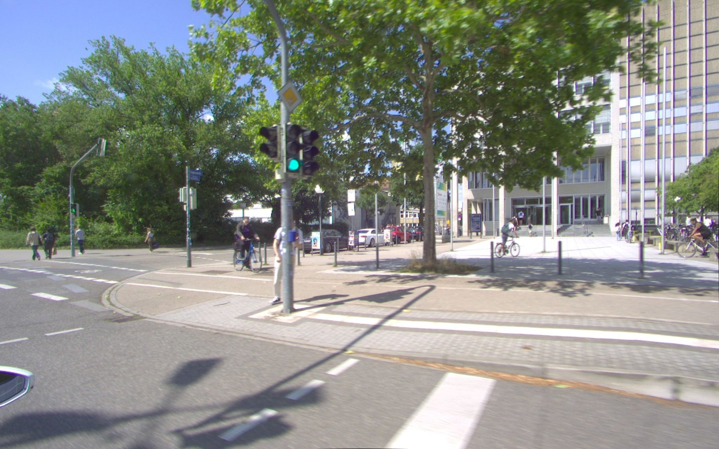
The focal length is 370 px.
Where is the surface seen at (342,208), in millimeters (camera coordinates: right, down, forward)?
(-2539, -3300, 54597)

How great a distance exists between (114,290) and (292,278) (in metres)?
5.87

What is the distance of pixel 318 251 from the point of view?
2371cm

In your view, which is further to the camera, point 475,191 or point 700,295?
point 475,191

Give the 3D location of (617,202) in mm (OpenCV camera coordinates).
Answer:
(25931, -2731, 36998)

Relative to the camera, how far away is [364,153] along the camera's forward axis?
14.9m

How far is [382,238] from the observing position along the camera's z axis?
28.8 metres

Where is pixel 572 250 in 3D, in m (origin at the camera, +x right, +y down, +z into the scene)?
(13.08, 1.13, 22.69)

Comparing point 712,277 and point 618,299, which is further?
point 712,277

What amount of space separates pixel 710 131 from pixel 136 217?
10637 cm

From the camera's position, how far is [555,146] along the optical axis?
8.55 m

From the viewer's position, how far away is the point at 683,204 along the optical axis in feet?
88.3

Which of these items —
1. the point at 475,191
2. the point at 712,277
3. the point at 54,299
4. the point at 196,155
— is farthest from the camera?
the point at 475,191

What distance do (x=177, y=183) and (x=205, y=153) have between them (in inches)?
143

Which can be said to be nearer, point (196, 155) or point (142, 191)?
point (196, 155)

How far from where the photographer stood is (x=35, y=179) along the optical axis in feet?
103

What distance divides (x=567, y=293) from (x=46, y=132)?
3903cm

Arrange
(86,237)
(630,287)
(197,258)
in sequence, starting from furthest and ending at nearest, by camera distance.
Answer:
1. (86,237)
2. (197,258)
3. (630,287)

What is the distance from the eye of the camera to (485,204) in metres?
50.5

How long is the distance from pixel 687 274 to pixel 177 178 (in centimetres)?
3303

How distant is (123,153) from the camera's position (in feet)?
85.9

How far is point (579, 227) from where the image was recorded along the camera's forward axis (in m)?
40.3

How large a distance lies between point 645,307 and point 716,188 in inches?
908
